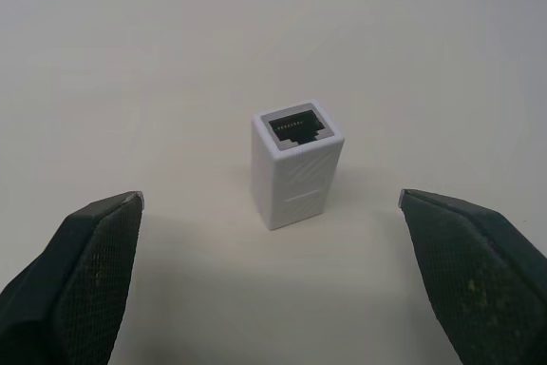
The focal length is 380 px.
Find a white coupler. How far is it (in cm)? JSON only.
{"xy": [297, 163], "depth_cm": 9.7}
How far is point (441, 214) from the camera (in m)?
0.080
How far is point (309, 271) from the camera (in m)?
0.106
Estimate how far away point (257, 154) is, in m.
0.105
